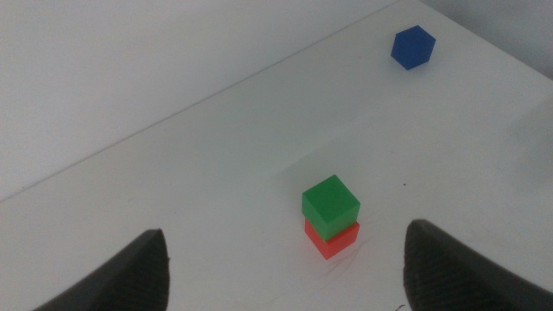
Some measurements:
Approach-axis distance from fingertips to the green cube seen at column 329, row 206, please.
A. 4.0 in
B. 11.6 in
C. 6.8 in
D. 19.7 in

B.

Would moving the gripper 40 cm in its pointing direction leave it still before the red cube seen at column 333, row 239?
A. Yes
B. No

B.

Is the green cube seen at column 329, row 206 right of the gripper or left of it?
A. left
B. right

B.

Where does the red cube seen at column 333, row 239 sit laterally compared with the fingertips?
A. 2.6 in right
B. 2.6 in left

A.

